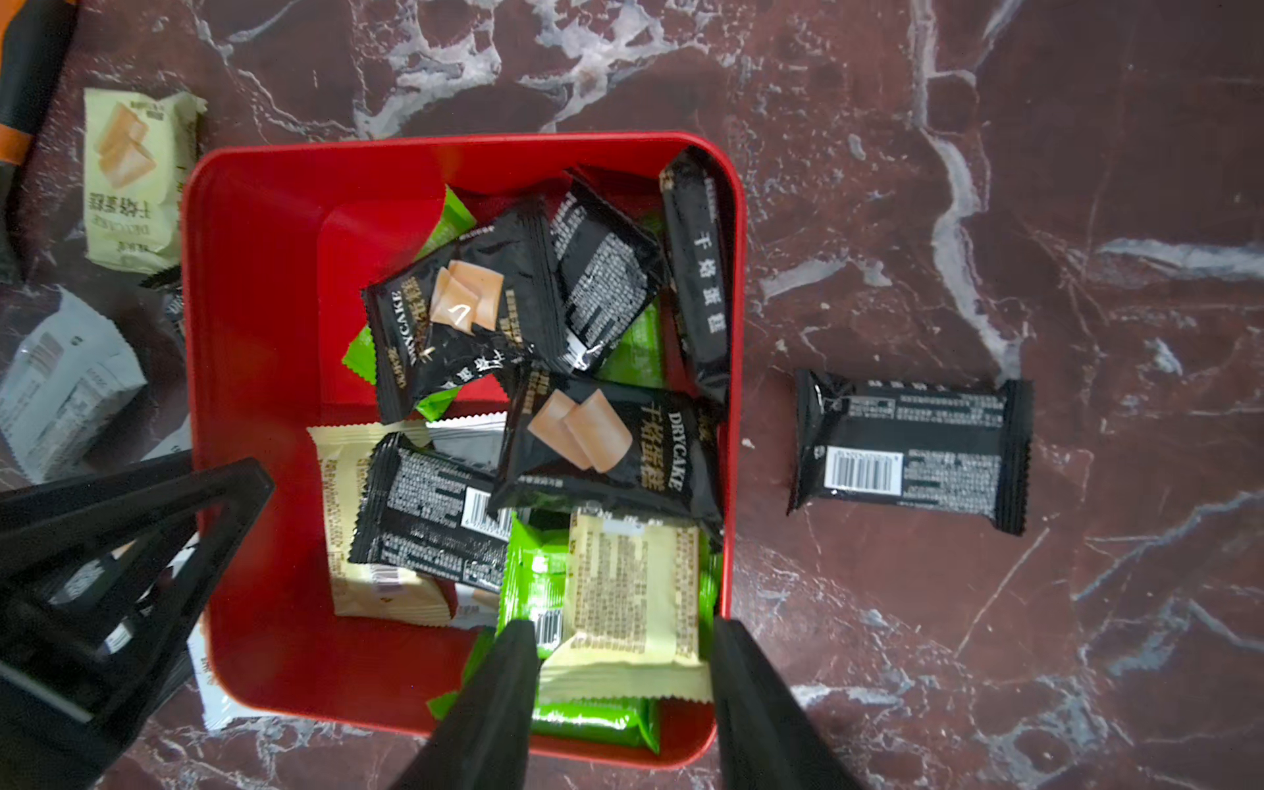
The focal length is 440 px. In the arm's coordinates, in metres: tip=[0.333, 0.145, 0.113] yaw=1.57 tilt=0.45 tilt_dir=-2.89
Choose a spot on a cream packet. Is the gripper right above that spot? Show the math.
Cream packet: at (633, 596)
Spot straight below the gripper: (641, 550)
Offset right in the image ≈ -0.002 m
Offset up in the image ≈ -0.013 m
Image right, in the arm's axes = (cos(yaw), sin(yaw)) = (cos(1.57), sin(1.57)) = (0.001, 1.000)
Image up, in the arm's axes = (-sin(yaw), cos(yaw)) = (-1.000, 0.001)
Move = offset right · image right + offset up · image up = -0.002 · (0.001, 1.000) + (-0.013) · (-1.000, 0.001) = (0.013, -0.002) m
New position = tip + move = (0.333, 0.145) + (0.013, -0.002) = (0.346, 0.143) m
Distance to move = √(0.013² + (-0.002)²) = 0.013 m
Lined up (within 0.02 m)? 0.013 < 0.02, so yes
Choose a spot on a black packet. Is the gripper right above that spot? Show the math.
Black packet: at (909, 444)
Spot straight below the gripper: (641, 550)
Offset right in the image ≈ 0.098 m
Offset up in the image ≈ 0.030 m
Image right, in the arm's axes = (cos(yaw), sin(yaw)) = (cos(1.57), sin(1.57)) = (0.001, 1.000)
Image up, in the arm's axes = (-sin(yaw), cos(yaw)) = (-1.000, 0.001)
Move = offset right · image right + offset up · image up = 0.098 · (0.001, 1.000) + 0.030 · (-1.000, 0.001) = (-0.030, 0.098) m
New position = tip + move = (0.333, 0.145) + (-0.030, 0.098) = (0.303, 0.243) m
Distance to move = √((-0.030)² + 0.098²) = 0.102 m
Lined up (within 0.02 m)? 0.102 ≥ 0.02, so no
